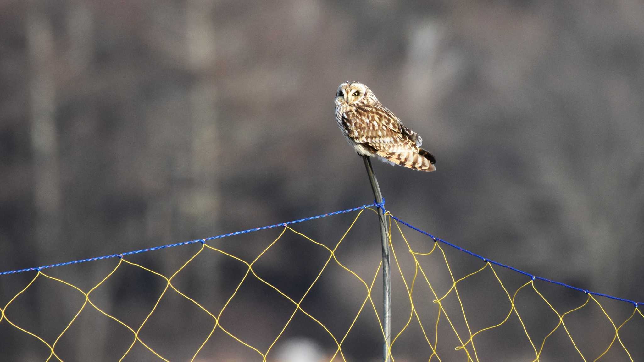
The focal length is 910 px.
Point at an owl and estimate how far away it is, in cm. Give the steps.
Position in the image: (377, 129)
Endpoints: (336, 93), (429, 171)
Size in pixels = sqrt((429 - 336)^2 + (171 - 93)^2) = 121 px
Actual size: about 34.0 cm
Distance from the camera = focal length * actual size / size in pixels = 910 * 34.0 / 121 = 255.7 cm
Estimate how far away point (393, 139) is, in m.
2.560
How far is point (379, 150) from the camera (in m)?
2.509
